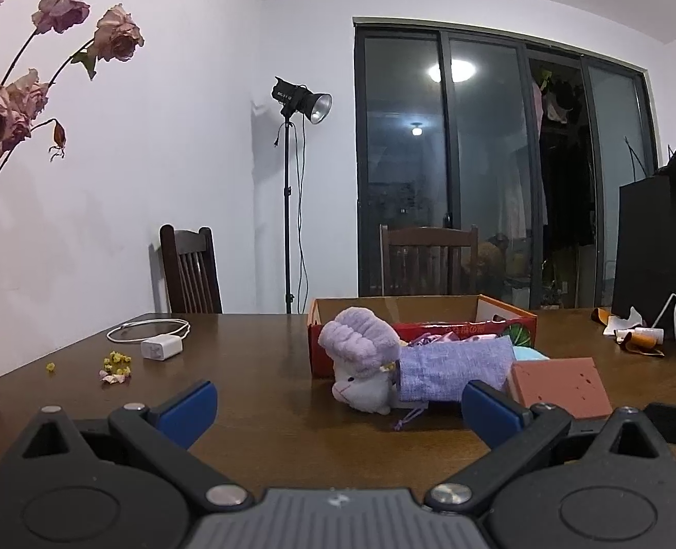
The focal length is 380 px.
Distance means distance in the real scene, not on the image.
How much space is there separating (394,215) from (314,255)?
55.1 centimetres

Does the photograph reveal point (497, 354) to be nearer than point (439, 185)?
Yes

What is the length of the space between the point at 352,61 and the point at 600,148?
1777mm

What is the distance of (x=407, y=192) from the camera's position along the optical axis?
227.1 centimetres

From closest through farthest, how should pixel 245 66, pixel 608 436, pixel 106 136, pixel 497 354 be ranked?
pixel 608 436 → pixel 497 354 → pixel 106 136 → pixel 245 66

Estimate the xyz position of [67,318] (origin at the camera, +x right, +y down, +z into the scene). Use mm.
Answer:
(-526, 80, 609)

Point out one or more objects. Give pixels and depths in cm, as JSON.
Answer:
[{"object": "red cardboard box", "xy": [442, 327], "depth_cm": 47.6}, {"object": "reddish-brown sponge", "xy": [561, 387], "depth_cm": 30.4}, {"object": "lilac cloth pouch", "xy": [453, 365], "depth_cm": 35.9}, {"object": "purple cap", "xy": [360, 358], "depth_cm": 35.6}]

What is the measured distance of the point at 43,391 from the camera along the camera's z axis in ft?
1.28

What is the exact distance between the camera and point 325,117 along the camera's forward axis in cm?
210.4

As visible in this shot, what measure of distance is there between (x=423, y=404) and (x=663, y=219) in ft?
2.04

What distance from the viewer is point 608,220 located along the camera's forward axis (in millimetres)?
2171

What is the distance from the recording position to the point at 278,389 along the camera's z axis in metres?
0.45

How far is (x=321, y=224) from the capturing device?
7.058ft

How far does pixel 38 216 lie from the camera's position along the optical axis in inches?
20.57

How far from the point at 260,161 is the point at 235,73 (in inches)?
22.11

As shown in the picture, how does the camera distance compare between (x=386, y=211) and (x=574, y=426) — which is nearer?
(x=574, y=426)

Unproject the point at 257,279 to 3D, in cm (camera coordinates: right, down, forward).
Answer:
(-46.2, 2.6, 218.3)

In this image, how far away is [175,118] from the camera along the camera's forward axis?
1.07m
